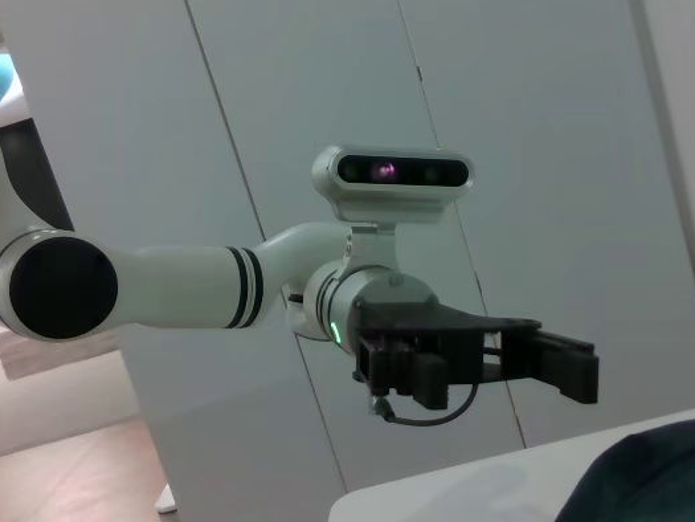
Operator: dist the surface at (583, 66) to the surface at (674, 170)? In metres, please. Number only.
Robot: 0.215
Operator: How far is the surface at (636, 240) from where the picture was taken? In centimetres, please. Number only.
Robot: 130.9
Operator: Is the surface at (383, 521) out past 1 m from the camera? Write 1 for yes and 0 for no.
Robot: 0
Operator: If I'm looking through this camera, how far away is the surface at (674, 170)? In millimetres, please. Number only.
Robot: 1246
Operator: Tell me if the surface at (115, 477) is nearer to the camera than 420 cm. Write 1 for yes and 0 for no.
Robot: 1
